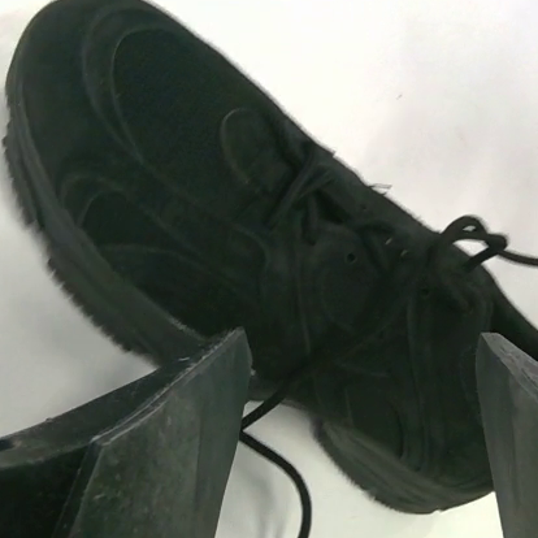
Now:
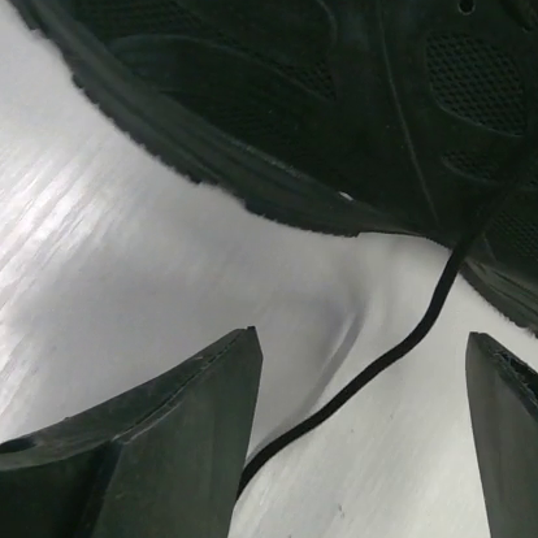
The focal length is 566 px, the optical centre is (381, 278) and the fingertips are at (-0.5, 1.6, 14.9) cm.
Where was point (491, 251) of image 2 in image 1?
[351, 418]
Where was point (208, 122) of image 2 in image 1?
[161, 308]
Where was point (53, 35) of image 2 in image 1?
[49, 231]
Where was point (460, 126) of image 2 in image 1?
[340, 330]
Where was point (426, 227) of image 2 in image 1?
[307, 399]
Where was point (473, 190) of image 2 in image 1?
[344, 374]
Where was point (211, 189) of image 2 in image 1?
[136, 356]
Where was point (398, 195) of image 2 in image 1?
[291, 373]
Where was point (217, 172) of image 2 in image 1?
[152, 345]
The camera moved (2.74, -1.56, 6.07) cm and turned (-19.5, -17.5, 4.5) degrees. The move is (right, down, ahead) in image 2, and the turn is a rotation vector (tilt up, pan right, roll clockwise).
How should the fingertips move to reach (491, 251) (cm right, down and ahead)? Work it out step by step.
Same point in image 1: (351, 418)
Lens distortion: small
With the camera's turn undone = (351, 418) rotated by (19.5, 17.5, -4.5) degrees = (531, 217)
Shift in x = 531 - 491 = 40 px
Pixels from centre = 531 - 381 = 150 px
Depth = (focal length · move right - pixels from centre · move ahead) / shift = (566 · 2.74 - 150 · 6.07) / 40 = (1550.84 - 910.5) / 40 = 640.34 / 40 = 16.0 cm
Right of the camera = (x - centre x) · depth / focal length = (491 - 381) · 16.0 / 566 = 3.1 cm
Down from the camera = (y - centre y) · depth / focal length = (251 - 278) · 16.0 / 566 = -0.8 cm
Offset = (right, down, depth) - fingertips = (3.1, -0.8, 16.0) - (-0.5, 1.6, 14.9) = (3.6, -2.4, 1.1) cm
If I closed now, would that point be between the fingertips? no
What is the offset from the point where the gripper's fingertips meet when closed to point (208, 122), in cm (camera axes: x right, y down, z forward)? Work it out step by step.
Same point in image 1: (161, 308)
Lens distortion: small
With the camera's turn undone = (161, 308) rotated by (19.5, 17.5, -4.5) degrees = (336, 124)
Shift in x = 336 - 208 = 128 px
Pixels from centre = 336 - 381 = -45 px
Depth = (focal length · move right - pixels from centre · move ahead) / shift = (566 · 2.74 - (-45) · 6.07) / 128 = (1550.84 - (-273.15)) / 128 = 1823.99 / 128 = 14.2 cm
Right of the camera = (x - centre x) · depth / focal length = (208 - 381) · 14.2 / 566 = -4.3 cm
Down from the camera = (y - centre y) · depth / focal length = (122 - 278) · 14.2 / 566 = -3.9 cm
Offset = (right, down, depth) - fingertips = (-4.3, -3.9, 14.2) - (-0.5, 1.6, 14.9) = (-3.8, -5.5, -0.7) cm
If I closed now, would that point be between the fingertips? no
